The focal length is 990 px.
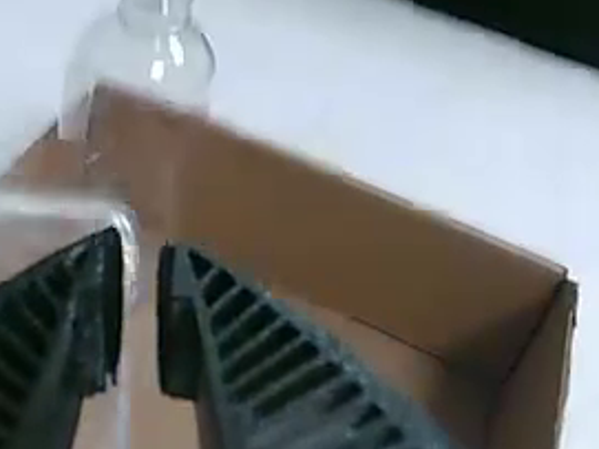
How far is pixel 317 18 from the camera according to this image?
49.8 centimetres

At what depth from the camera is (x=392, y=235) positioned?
1.097ft

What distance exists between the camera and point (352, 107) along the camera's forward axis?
0.452m

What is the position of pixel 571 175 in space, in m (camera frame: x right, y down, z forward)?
(0.118, -0.022, 0.453)

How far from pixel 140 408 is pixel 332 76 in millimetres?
207

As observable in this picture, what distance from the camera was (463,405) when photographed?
352 mm

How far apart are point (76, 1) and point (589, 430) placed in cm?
28.3

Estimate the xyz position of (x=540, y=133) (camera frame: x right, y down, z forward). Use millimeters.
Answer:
(110, -42, 471)

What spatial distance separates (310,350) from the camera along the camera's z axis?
11.1cm

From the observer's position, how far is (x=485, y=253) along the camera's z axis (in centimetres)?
32.7

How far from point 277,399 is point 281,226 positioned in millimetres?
246

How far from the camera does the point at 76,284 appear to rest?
0.121 metres

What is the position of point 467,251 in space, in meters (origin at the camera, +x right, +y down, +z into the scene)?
(0.053, 0.008, 0.329)

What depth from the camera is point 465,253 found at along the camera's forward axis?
330 mm

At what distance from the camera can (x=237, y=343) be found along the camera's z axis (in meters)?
0.113

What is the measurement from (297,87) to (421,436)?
36.5cm
